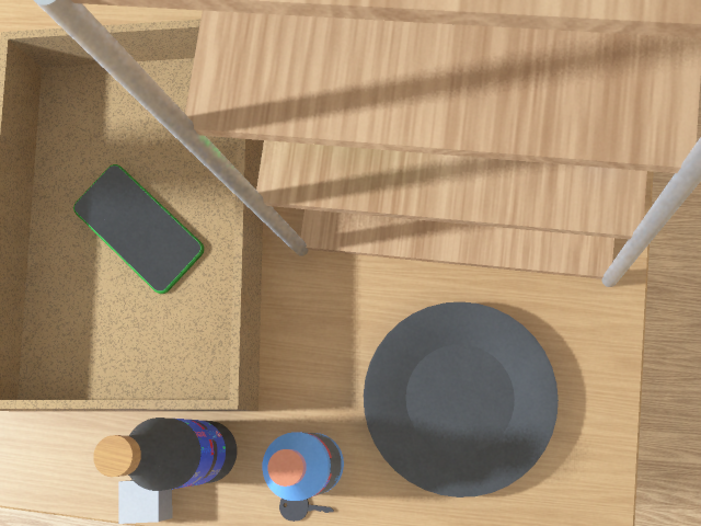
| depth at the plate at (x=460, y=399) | 0.86 m |
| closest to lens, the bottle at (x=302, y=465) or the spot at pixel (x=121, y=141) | The bottle at (x=302, y=465) |
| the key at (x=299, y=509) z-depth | 0.86 m |
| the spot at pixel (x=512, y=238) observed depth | 0.87 m |
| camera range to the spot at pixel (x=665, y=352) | 1.67 m |
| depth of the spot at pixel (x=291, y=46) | 0.56 m |
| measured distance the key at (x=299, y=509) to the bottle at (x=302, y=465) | 0.13 m |
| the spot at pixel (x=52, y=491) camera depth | 0.91 m |
